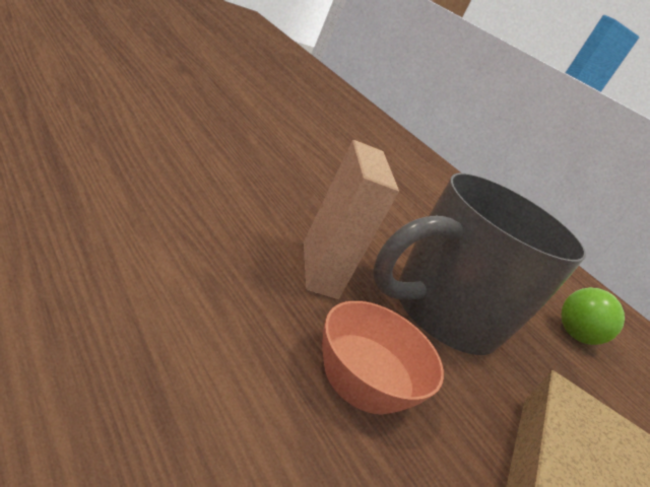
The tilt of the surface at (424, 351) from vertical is 16°.
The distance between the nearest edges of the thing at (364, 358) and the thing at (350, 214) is 2.5 centimetres.
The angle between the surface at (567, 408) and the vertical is 90°.
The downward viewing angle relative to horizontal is 28°.
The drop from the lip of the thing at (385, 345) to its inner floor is 1.6 centimetres.
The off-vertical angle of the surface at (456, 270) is 3°.
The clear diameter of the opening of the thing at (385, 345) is 5.7 centimetres.
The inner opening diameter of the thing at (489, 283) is 8.2 centimetres.
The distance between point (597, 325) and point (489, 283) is 12.9 centimetres.
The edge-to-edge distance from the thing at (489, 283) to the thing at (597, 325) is 5.5 centimetres.
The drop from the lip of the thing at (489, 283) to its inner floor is 7.3 centimetres.
